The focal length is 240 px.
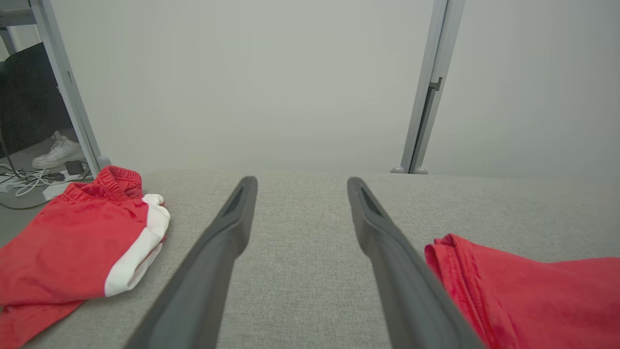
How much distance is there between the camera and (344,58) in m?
0.597

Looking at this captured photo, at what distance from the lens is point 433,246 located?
202 mm

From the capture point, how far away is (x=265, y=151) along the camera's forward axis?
2.382 feet

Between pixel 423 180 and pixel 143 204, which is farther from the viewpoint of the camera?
pixel 423 180

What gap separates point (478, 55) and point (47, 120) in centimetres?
187.4

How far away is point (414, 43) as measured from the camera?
573mm

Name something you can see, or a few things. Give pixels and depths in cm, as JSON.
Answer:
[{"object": "red-and-white garment", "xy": [72, 246], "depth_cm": 21.4}, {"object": "folded red garment", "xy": [523, 295], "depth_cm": 17.0}]

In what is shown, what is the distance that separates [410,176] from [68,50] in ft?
3.083

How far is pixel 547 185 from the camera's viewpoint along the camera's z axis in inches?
15.87

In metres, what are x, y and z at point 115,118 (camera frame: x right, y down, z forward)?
(-0.593, -0.152, 0.702)

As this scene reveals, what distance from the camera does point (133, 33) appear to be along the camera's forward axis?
0.591m

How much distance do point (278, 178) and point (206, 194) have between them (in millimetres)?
118

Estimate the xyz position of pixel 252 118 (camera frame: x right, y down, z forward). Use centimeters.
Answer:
(-16.5, -14.2, 68.1)

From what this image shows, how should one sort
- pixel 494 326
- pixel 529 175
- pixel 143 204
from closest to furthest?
pixel 494 326, pixel 143 204, pixel 529 175

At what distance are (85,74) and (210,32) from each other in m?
0.404

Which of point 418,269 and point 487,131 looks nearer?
point 418,269

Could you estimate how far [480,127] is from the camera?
655 millimetres

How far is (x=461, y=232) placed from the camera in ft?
0.911
